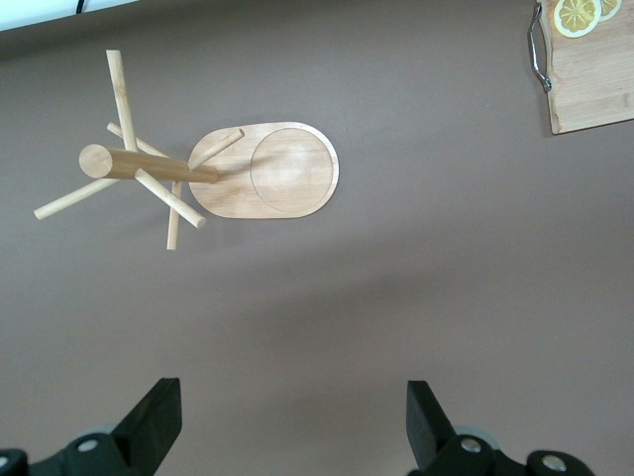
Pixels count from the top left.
> What move in the plane perpendicular to the gripper's axis makes the tool tip face the rack at x=267, y=174 head-on in centimetres? A rough figure will do. Tell me briefly.
Just 7 centimeters to the left and 13 centimeters up.
> How far is it, along the gripper's heading, from the fingertips to the rack at x=267, y=174 in centimetres? A rough figure will do. Tell me briefly.
I'd say 41 centimeters.
